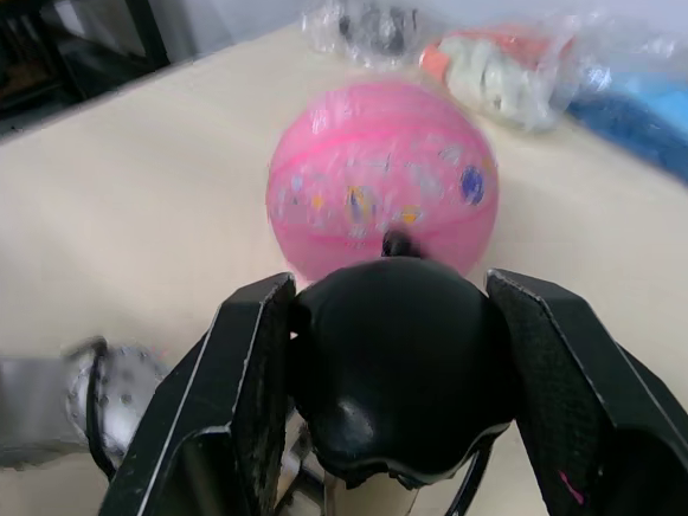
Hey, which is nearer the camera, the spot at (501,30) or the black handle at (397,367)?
black handle at (397,367)

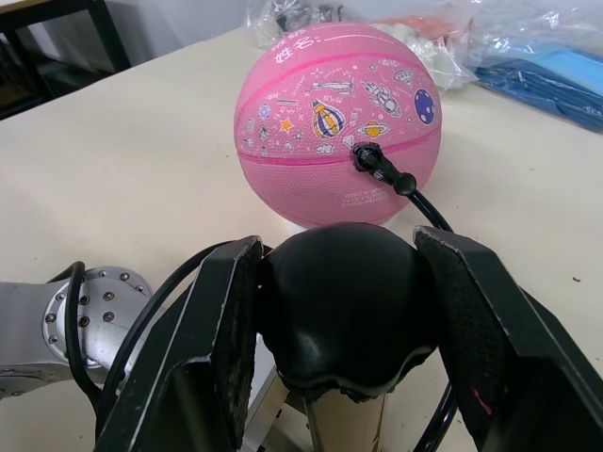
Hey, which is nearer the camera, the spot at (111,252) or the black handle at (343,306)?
black handle at (343,306)

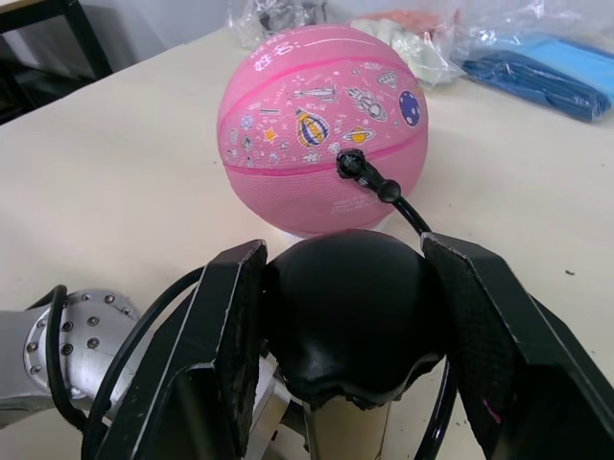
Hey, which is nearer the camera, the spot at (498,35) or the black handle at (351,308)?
black handle at (351,308)

